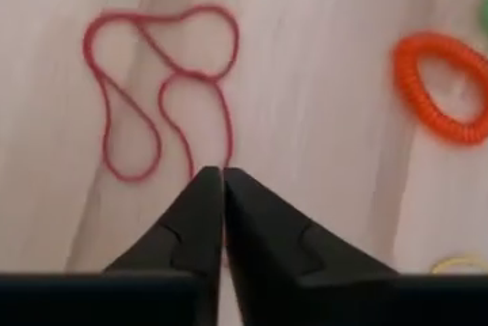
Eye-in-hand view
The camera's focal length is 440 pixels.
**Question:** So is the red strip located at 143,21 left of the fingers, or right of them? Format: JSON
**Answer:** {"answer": "left"}

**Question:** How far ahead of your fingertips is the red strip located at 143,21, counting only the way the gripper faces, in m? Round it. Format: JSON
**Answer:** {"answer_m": 0.12}

